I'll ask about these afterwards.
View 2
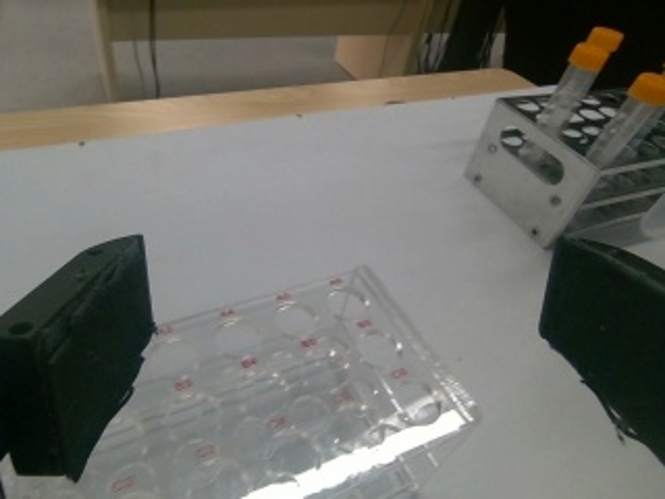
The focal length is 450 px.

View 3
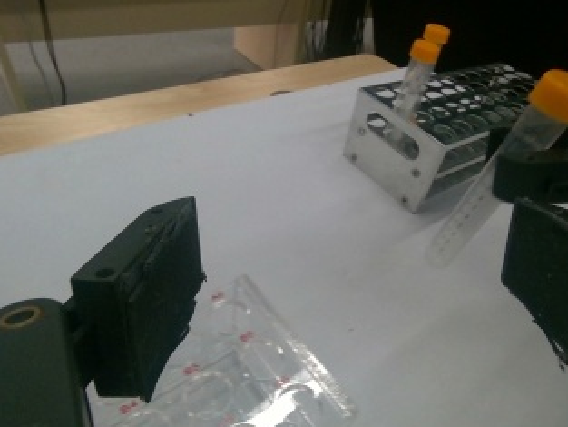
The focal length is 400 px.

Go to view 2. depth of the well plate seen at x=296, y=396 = 15.5 cm
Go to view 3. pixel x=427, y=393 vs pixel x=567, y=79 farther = Pixel x=427, y=393
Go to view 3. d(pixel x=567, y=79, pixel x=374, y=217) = 20.7 cm
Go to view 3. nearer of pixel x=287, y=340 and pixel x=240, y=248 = Pixel x=287, y=340
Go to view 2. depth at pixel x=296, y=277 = 28.9 cm
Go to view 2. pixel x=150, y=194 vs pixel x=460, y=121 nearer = Pixel x=150, y=194
